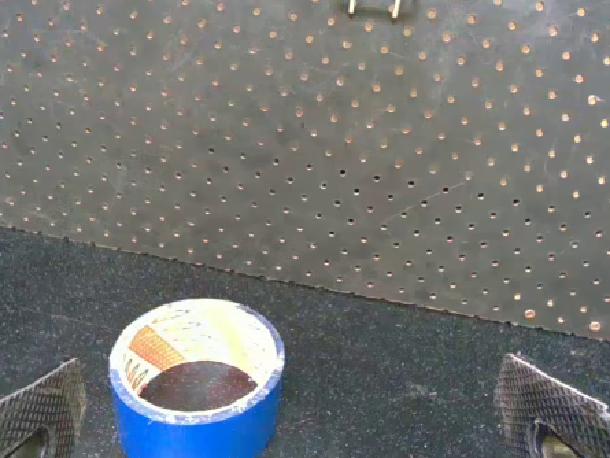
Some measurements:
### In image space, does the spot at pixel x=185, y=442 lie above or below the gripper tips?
Below

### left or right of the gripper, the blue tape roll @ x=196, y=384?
Left

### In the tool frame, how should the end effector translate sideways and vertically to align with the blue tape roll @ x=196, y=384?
Left: 62 millimeters, down: 145 millimeters

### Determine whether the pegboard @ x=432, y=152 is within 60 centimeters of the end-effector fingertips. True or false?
True

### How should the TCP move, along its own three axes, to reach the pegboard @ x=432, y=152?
Right: 96 millimeters, down: 33 millimeters, forward: 236 millimeters

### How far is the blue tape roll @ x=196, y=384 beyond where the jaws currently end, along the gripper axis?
123 millimeters

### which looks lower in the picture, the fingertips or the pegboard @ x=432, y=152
The fingertips

